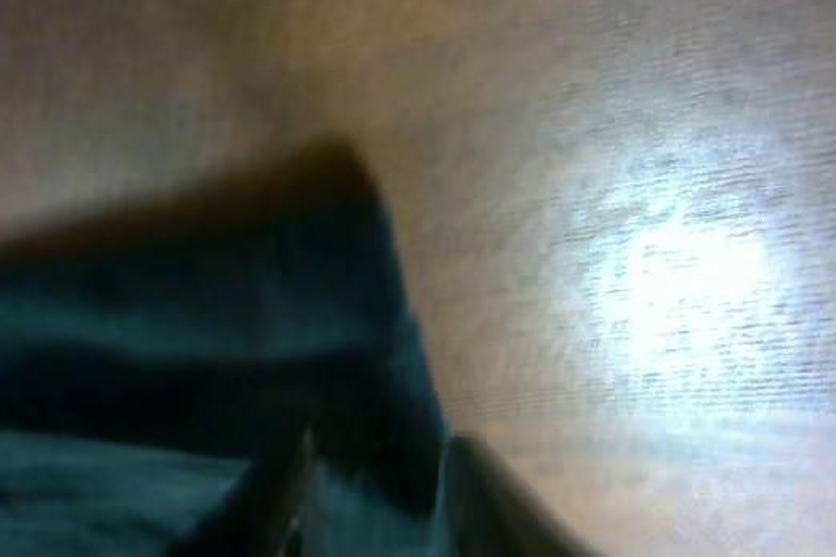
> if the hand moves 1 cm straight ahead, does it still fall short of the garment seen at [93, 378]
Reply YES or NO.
YES
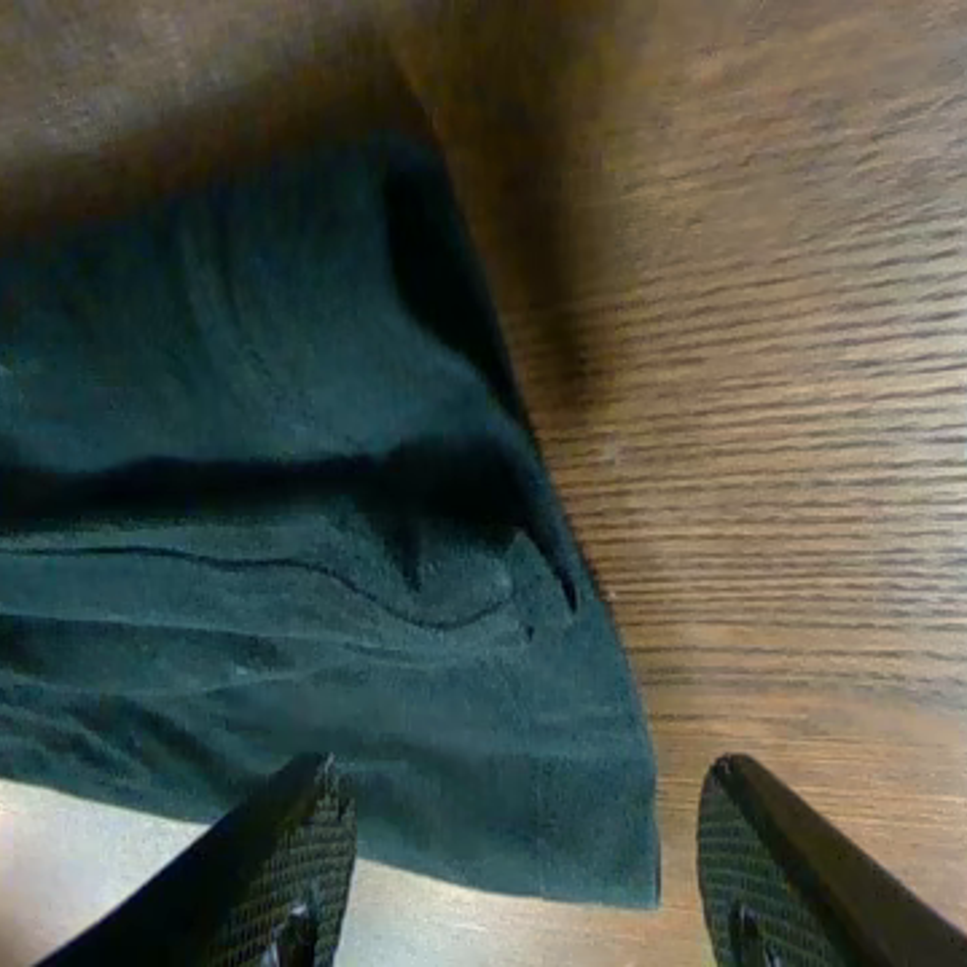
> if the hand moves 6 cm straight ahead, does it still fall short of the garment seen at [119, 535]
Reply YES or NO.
NO
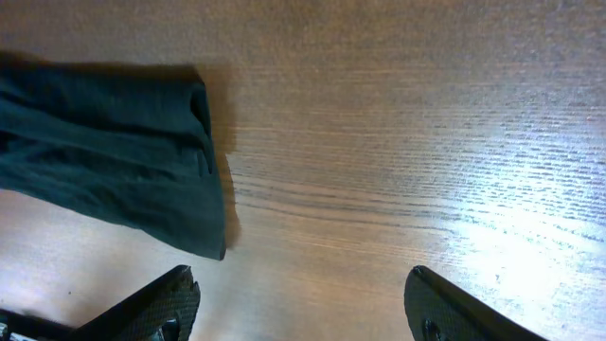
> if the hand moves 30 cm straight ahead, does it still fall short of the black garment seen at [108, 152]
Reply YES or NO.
NO
